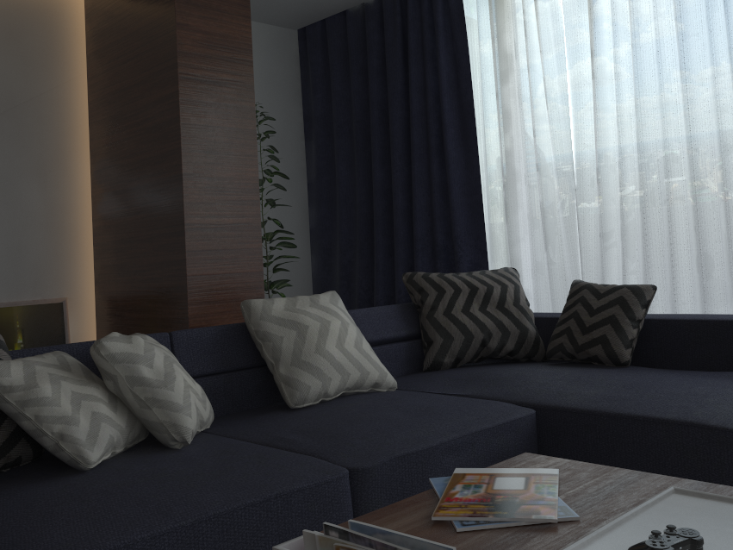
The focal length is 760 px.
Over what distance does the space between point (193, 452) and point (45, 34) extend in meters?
3.31

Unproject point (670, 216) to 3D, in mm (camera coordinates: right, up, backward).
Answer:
(1497, 285, -3683)

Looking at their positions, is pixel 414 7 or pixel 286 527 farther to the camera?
pixel 414 7

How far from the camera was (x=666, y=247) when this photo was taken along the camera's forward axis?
147 inches

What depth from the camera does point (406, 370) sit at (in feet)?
11.0

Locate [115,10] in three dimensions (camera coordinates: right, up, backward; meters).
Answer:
(-1.40, 1.47, -4.20)

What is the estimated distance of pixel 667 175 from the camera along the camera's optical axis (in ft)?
12.1

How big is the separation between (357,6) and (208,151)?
6.22ft

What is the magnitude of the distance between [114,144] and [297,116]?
164 centimetres

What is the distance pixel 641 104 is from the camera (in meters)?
3.73

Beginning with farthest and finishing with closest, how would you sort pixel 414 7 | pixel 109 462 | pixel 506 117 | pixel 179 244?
pixel 414 7
pixel 506 117
pixel 179 244
pixel 109 462

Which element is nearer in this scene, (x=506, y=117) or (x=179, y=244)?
(x=179, y=244)

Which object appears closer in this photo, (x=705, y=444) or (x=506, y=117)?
(x=705, y=444)

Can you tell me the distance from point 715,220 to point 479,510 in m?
2.70

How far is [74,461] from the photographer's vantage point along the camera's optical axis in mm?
1958

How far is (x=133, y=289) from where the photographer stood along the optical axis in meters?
4.17

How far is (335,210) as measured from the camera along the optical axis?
5456mm

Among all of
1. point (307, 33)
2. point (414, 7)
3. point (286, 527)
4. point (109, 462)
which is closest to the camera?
point (286, 527)

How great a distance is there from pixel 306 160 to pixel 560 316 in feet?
9.29

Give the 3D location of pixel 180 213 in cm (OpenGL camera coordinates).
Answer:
(-92, 31, -378)

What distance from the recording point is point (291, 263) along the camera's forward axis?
18.1 feet

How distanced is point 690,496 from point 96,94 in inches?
156

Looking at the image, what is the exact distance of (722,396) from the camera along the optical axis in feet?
7.82
